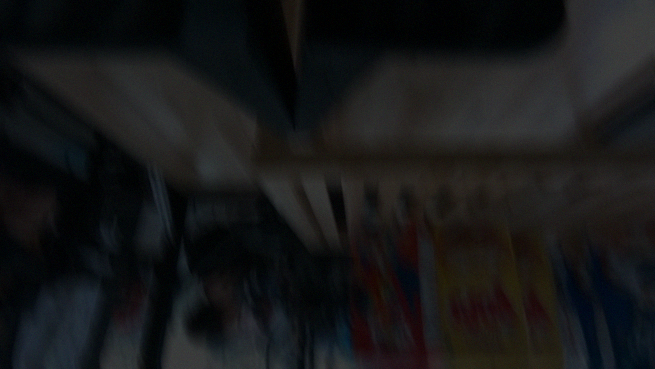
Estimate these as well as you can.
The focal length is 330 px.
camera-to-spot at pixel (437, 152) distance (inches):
7.9
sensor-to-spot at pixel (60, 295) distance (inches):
108.8
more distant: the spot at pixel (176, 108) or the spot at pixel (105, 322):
spot at pixel (105, 322)
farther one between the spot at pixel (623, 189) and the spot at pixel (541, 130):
spot at pixel (541, 130)
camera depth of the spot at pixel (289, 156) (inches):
8.2
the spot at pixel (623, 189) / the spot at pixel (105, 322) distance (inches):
166.6
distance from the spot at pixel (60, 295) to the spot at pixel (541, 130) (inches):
140.8
